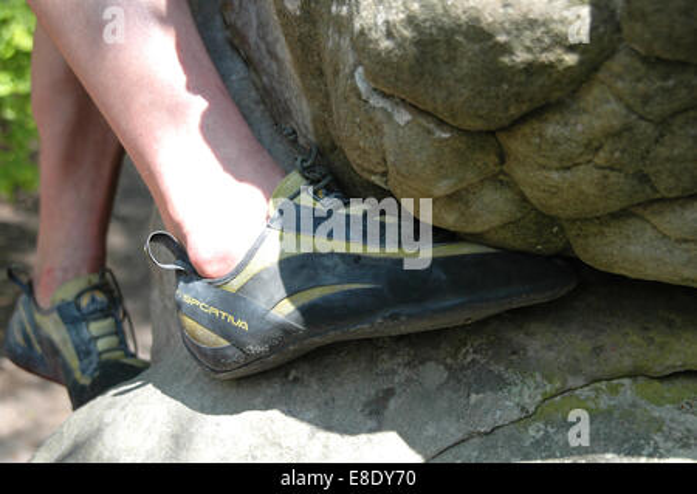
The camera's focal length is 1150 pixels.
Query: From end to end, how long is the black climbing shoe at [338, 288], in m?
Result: 0.25 metres
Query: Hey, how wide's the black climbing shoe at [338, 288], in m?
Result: 0.10 metres
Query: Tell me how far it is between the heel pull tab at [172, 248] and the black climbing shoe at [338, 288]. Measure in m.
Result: 0.13 metres
